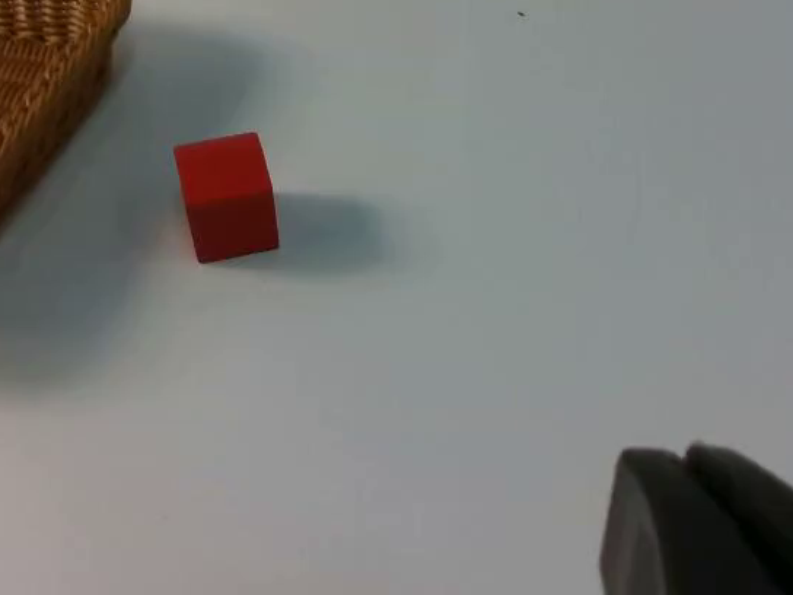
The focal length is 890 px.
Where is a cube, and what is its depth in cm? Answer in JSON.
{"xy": [228, 197], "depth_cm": 47.5}
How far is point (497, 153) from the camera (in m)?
0.56
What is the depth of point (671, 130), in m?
0.58
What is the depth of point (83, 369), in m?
0.46
